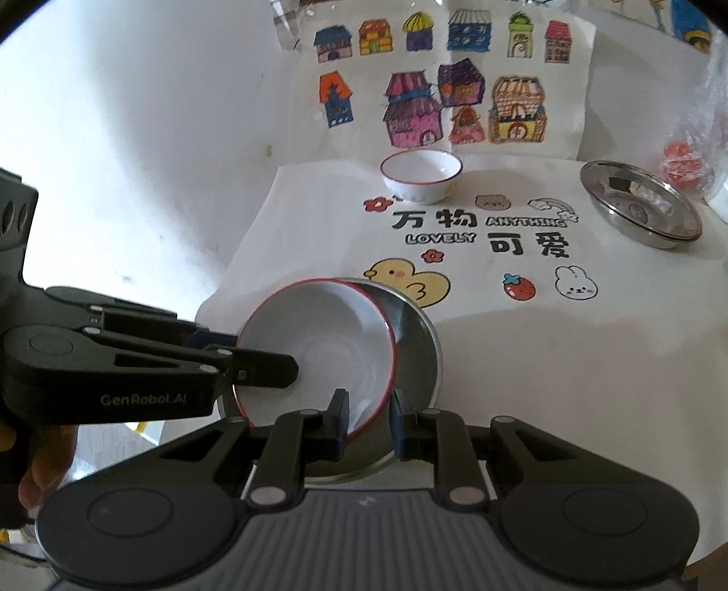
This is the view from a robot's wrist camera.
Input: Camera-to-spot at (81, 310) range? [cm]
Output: 12.7cm
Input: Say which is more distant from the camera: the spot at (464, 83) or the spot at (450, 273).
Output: the spot at (464, 83)
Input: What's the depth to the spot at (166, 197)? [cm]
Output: 55.1cm
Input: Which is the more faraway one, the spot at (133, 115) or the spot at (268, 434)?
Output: the spot at (133, 115)
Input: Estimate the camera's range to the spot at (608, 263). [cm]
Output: 25.7cm
